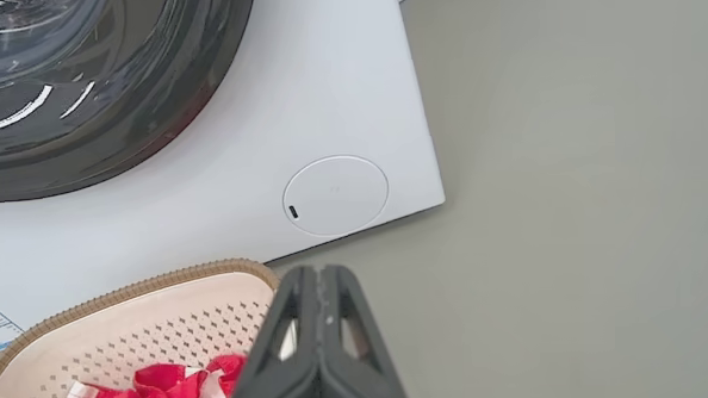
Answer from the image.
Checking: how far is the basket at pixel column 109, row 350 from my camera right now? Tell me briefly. I'd estimate 0.530 m.
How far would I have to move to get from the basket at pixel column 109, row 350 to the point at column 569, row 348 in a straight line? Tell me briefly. Around 0.397 m, point to point.
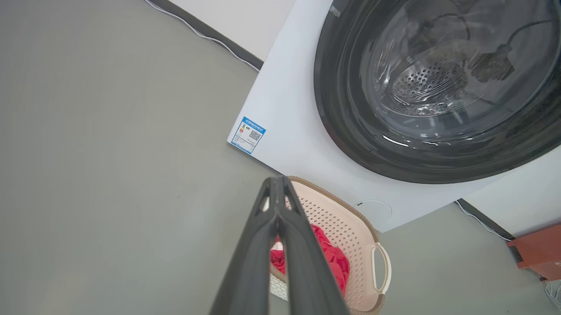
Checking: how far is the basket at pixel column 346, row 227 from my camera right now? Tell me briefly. I'd estimate 0.553 m.
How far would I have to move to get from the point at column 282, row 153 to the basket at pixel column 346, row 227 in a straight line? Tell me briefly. Around 0.252 m, point to point.
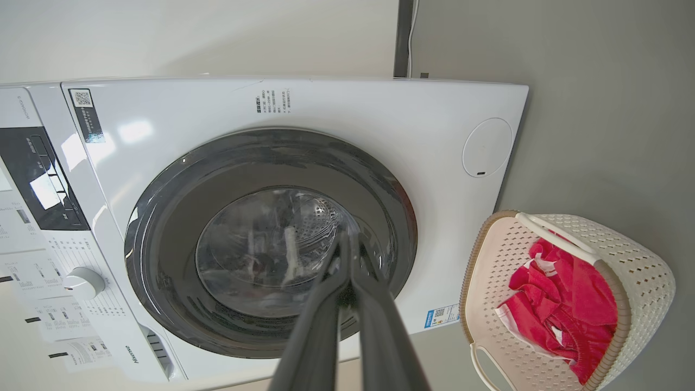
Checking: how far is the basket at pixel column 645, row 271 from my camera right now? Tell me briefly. I'd estimate 0.273 m.
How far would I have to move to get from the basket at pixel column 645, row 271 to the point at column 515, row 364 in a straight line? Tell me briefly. Around 0.262 m, point to point.
